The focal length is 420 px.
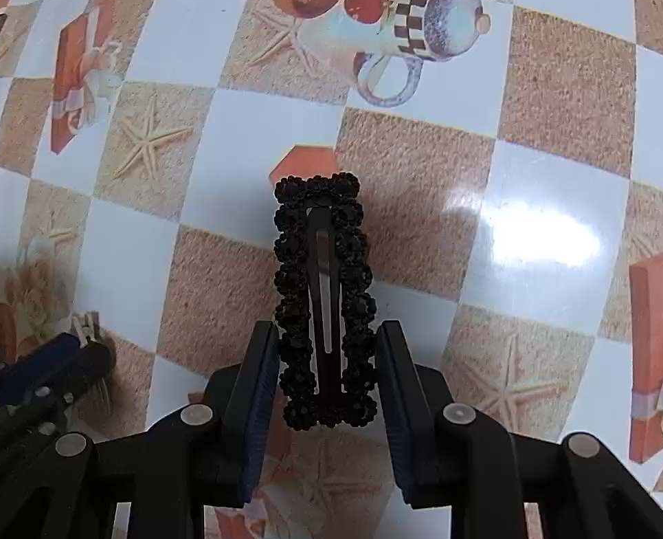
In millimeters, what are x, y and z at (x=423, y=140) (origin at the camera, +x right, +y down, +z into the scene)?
(37, -51, 162)

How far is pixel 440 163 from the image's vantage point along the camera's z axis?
16.0 cm

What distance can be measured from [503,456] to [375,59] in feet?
0.519

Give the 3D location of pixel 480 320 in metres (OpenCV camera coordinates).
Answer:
(0.059, 0.021, 0.160)

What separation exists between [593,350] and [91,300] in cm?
24.5

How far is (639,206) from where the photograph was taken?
141 millimetres

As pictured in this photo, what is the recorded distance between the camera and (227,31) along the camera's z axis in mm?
180

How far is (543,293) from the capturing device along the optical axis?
0.153 meters

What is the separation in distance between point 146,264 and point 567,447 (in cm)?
18.9

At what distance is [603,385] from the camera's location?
0.484ft

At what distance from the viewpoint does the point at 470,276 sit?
16.0 cm

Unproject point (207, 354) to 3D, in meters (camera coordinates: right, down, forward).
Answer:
(-0.057, 0.040, 0.188)

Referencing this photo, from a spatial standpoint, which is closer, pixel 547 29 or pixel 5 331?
pixel 547 29

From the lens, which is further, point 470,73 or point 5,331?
point 5,331

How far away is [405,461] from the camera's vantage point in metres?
0.076

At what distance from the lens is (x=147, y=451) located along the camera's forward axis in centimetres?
6.6

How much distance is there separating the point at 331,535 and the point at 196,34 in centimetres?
25.9

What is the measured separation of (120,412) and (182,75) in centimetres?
18.2

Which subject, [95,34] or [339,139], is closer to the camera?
[339,139]

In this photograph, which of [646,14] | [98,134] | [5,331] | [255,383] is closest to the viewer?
[255,383]

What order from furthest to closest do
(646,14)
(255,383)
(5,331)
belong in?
(5,331) > (646,14) > (255,383)

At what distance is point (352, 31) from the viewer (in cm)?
16.6
